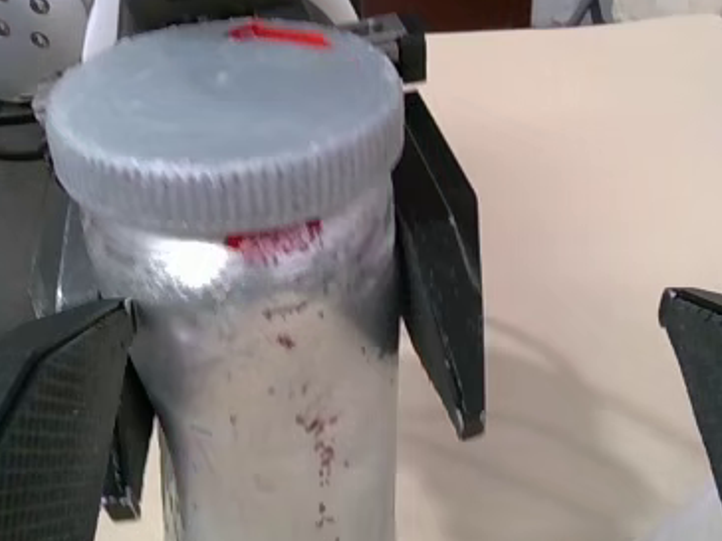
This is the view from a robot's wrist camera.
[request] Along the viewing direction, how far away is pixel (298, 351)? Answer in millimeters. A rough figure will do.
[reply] about 102 mm
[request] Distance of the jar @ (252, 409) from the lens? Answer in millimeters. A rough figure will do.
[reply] about 105 mm
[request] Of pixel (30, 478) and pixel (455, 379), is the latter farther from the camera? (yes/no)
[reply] yes
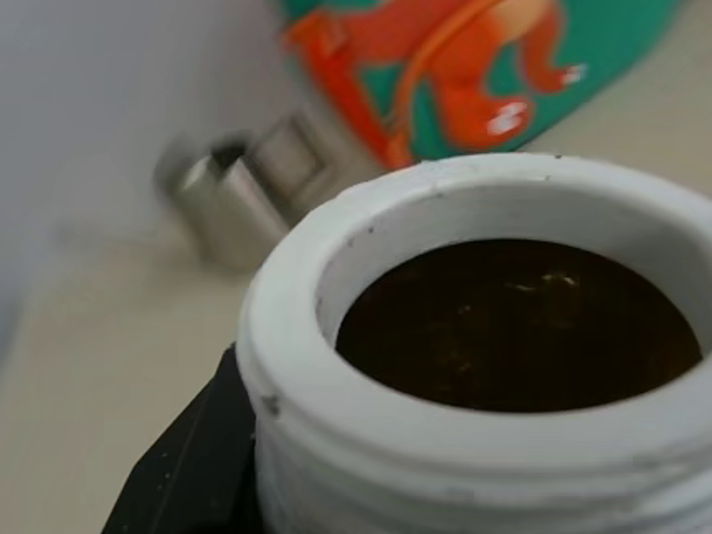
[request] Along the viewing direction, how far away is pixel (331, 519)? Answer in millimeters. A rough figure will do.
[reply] about 59 mm
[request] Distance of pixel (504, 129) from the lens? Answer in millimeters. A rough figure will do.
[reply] about 384 mm
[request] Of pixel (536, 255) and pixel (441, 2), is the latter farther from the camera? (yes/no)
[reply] yes
